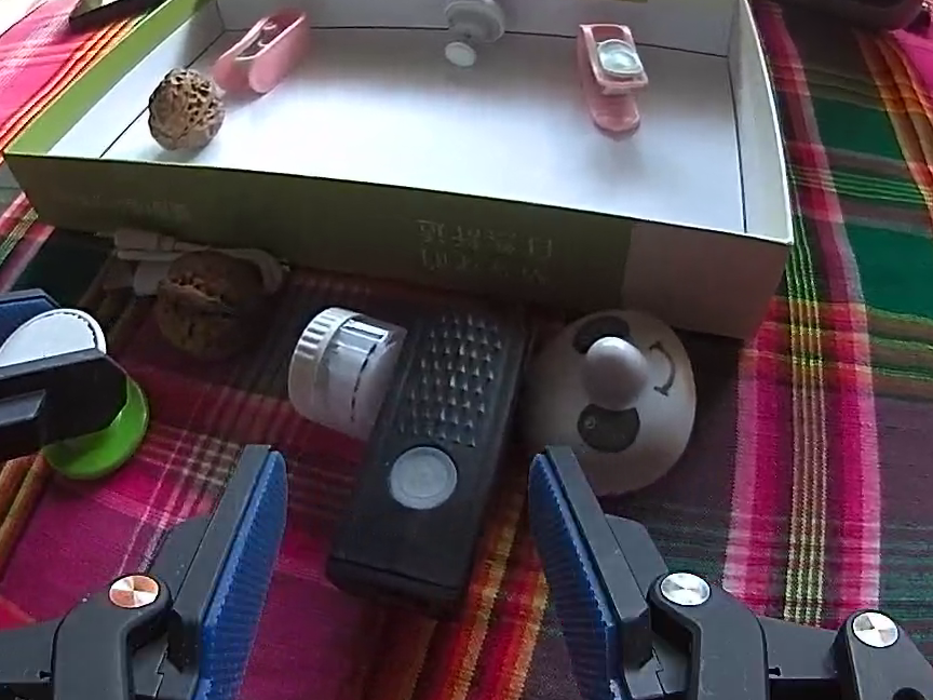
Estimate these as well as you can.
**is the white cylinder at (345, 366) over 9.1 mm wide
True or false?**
true

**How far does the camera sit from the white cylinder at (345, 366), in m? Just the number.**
0.139

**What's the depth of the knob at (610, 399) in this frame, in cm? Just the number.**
12.8

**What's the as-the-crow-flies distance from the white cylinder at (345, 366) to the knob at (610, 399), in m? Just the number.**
0.055

